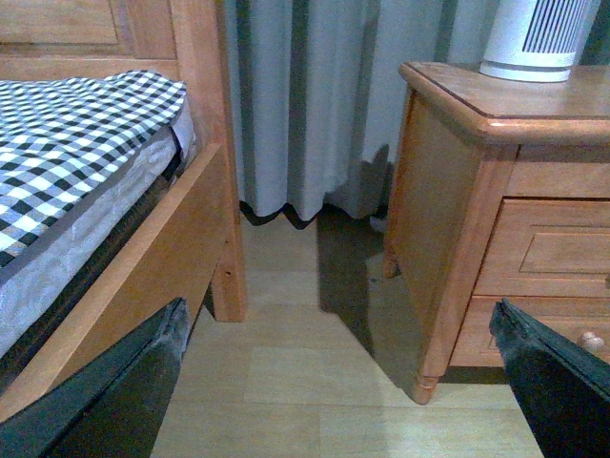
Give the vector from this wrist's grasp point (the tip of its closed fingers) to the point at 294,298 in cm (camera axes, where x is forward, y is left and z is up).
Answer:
(75.5, 3.1, -12.2)

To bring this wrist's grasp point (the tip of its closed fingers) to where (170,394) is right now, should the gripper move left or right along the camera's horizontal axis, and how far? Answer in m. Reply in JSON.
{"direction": "left", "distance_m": 0.042}

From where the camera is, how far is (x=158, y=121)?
16.01 inches

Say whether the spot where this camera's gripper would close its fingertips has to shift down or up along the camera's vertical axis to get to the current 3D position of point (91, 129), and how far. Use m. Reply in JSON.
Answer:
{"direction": "up", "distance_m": 0.117}

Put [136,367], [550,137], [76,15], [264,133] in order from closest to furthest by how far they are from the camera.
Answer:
[136,367]
[550,137]
[76,15]
[264,133]

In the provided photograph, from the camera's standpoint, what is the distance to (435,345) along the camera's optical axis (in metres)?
0.545

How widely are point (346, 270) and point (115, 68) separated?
0.646 m

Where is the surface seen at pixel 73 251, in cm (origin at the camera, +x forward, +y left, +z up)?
(27.8, 17.0, -1.2)

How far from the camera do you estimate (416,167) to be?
0.635 metres

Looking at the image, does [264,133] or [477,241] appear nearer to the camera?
[477,241]

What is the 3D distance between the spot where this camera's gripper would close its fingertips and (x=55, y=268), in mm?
241

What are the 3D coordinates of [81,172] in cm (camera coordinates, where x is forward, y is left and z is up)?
(28.5, 16.9, 4.7)

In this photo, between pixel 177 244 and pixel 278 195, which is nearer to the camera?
pixel 177 244

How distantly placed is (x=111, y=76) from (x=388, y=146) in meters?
0.652

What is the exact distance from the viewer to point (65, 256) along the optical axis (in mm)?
270

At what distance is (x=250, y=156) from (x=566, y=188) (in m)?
0.731

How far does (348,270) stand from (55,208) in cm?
75.9

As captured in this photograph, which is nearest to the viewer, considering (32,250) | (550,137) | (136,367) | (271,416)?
(136,367)

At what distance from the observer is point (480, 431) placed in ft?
1.942

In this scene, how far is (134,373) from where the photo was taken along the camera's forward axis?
7.6 cm

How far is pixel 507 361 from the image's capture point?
9.6cm

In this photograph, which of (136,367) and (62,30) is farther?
(62,30)

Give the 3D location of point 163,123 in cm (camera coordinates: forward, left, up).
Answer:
(41.5, 15.5, 12.1)

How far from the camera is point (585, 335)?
51.7 centimetres

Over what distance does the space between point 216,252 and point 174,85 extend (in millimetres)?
228

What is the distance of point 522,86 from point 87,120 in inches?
20.94

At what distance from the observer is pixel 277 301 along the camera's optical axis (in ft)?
2.776
